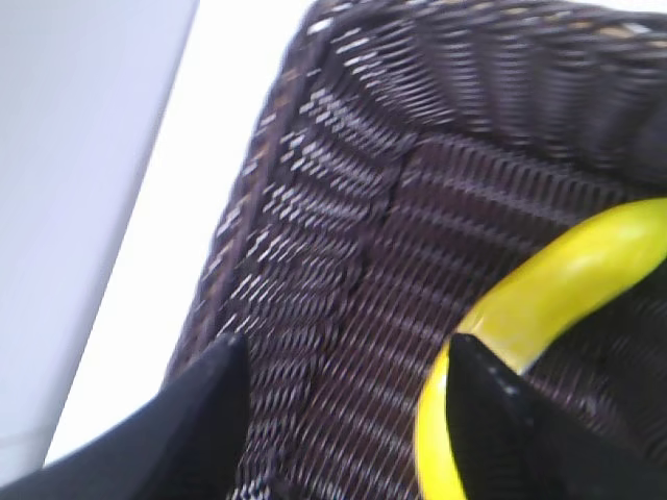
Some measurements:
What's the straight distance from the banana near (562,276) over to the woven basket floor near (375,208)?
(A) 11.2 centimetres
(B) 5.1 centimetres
(A)
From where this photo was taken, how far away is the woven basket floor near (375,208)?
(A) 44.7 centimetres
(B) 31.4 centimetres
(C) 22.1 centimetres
(B)
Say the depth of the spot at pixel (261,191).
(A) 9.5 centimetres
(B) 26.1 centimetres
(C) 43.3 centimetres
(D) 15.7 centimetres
(B)
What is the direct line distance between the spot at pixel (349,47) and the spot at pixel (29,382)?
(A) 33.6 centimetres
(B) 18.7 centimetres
(A)
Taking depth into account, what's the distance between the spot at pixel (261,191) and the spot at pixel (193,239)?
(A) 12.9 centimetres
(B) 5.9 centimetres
(A)
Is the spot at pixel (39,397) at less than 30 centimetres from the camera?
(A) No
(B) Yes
(A)
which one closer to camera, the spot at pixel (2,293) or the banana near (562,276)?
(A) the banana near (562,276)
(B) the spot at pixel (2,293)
(A)
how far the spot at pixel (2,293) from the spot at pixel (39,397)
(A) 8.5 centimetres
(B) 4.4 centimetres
(A)
